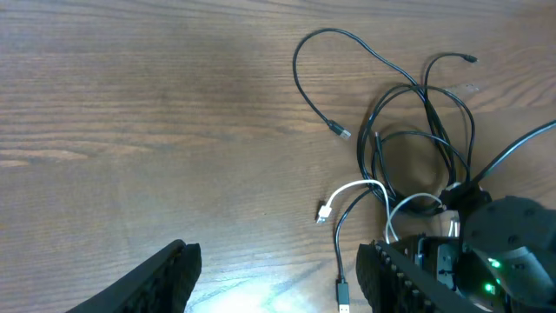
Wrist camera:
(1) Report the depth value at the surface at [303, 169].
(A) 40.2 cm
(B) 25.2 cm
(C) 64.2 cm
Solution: A
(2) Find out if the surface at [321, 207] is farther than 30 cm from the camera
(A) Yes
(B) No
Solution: A
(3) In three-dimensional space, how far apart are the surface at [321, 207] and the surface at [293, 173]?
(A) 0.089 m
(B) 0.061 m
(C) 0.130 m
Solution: B
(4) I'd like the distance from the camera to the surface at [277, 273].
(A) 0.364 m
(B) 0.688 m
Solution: A
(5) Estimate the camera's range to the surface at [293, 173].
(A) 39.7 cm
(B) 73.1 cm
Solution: A
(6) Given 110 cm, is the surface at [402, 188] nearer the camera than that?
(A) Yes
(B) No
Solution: A
